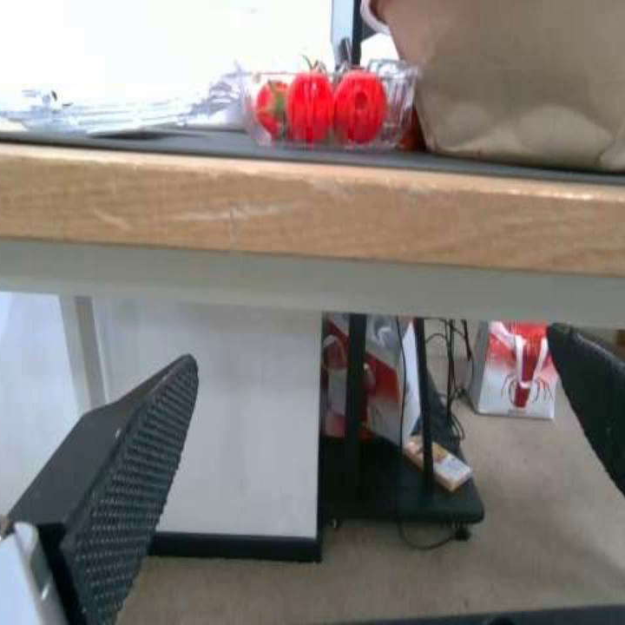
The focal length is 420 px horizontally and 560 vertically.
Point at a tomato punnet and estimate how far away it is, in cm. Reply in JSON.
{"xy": [358, 96], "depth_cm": 20.3}
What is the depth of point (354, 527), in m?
1.088
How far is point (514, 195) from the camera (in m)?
0.140
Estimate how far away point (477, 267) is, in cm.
14.6
